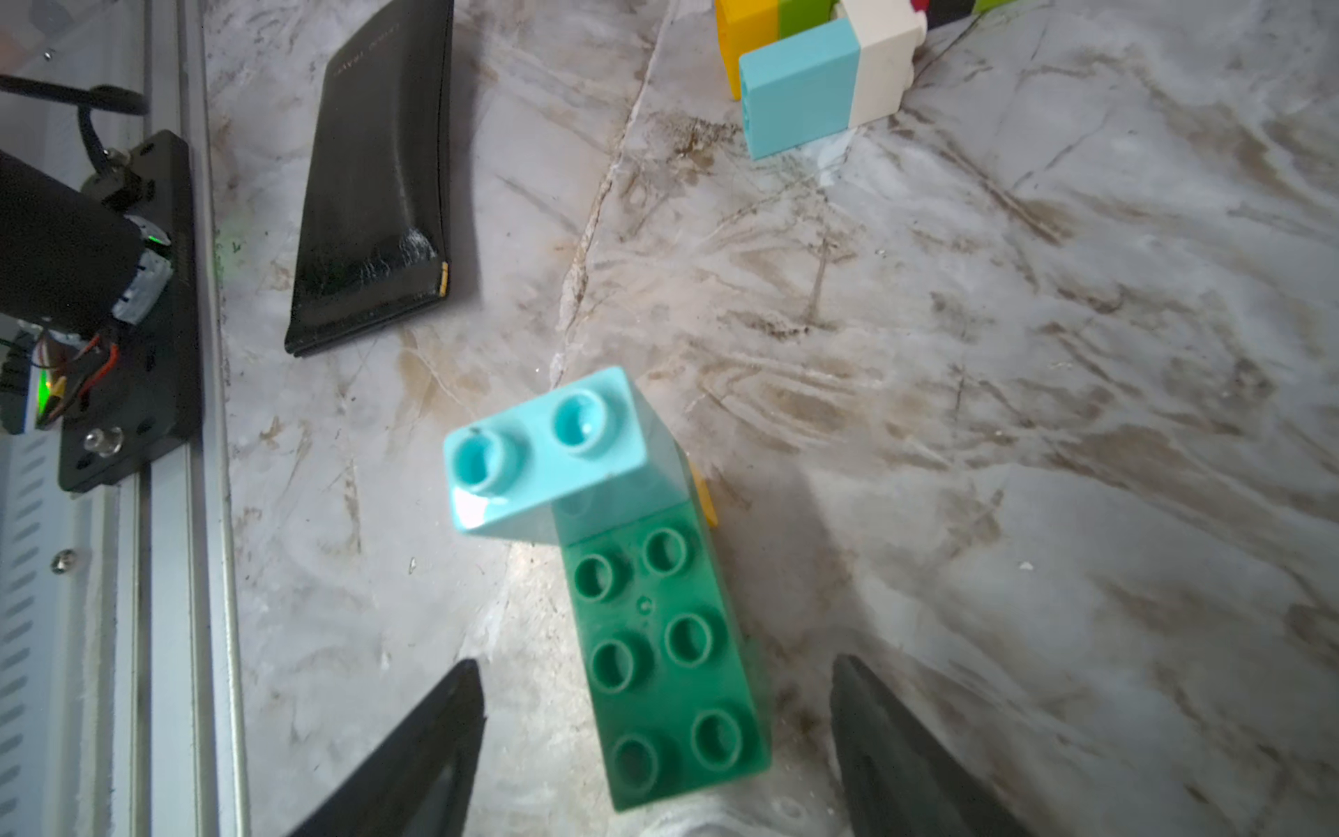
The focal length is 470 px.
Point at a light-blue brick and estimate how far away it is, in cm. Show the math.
Pixel: (797, 77)
Endpoints: (742, 107), (857, 68)
Size in pixels = √((857 - 742)² + (107 - 68)²) = 121 px
True size ≈ 4.1 cm
Depth = focal length · true size / size in pixels = 470 · 4.1 / 121 = 15.9 cm
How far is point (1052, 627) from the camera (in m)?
0.128
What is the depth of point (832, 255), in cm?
17.2
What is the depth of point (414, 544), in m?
0.178
